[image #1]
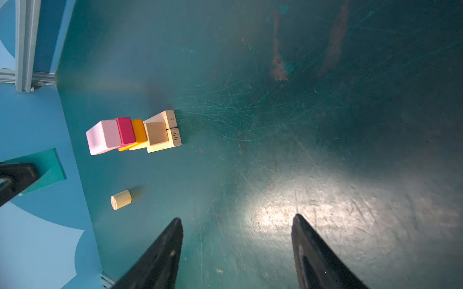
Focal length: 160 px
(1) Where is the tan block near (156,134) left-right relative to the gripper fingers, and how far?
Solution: 10.2 centimetres to the left
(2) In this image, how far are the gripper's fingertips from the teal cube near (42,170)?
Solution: 18.3 centimetres
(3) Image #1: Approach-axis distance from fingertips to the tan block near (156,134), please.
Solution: 13.6 centimetres
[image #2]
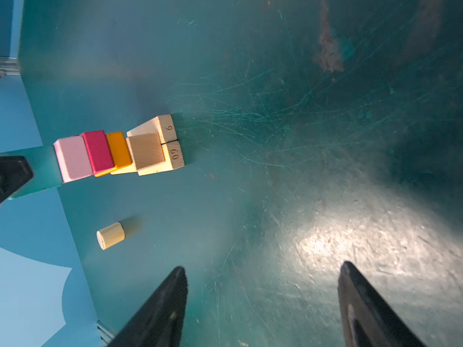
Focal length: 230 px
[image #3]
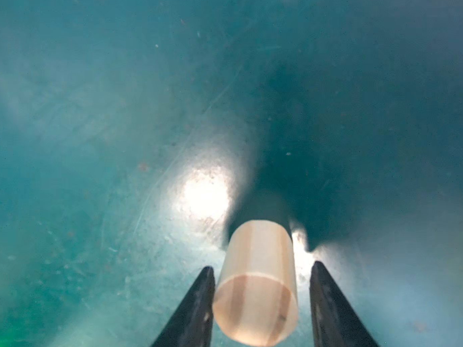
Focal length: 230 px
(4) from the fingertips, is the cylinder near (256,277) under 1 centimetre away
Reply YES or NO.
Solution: NO
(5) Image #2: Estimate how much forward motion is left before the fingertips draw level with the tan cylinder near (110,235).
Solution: 20.1 centimetres
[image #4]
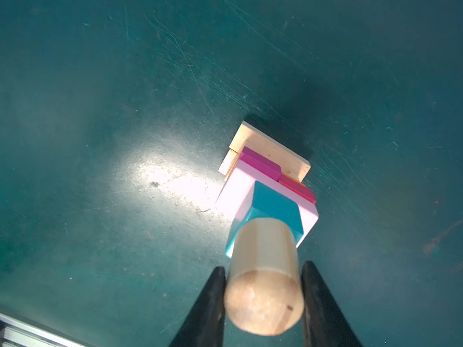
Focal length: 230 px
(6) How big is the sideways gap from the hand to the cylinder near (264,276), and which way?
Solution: 0.3 centimetres to the right
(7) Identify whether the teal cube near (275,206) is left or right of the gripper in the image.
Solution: right
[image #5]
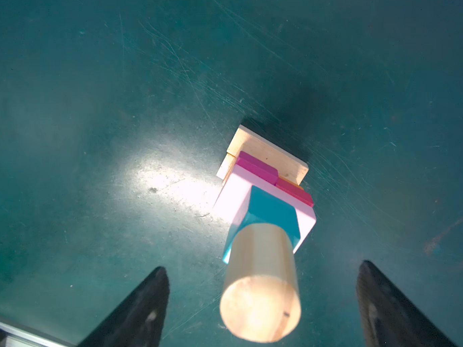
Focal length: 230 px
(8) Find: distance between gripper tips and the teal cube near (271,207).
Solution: 3.6 centimetres
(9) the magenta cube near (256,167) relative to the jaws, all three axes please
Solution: 0.1 centimetres to the right / 0.8 centimetres up / 7.0 centimetres forward
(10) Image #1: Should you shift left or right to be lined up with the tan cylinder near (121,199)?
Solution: left
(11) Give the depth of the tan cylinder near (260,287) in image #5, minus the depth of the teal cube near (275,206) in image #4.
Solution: -4.0 centimetres
